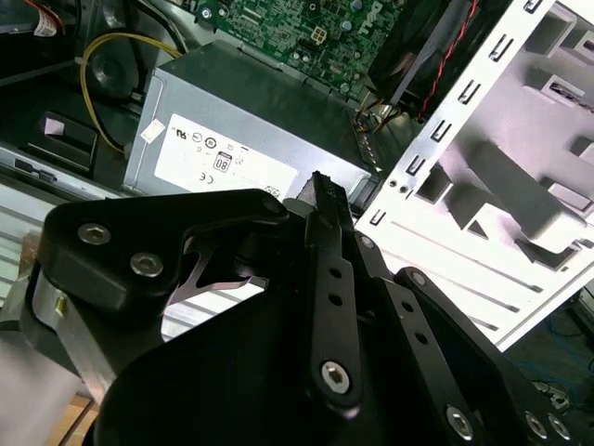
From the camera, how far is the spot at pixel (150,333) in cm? 7.3
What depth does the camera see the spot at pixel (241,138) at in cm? 21.0
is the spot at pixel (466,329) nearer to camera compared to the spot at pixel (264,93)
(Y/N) Y
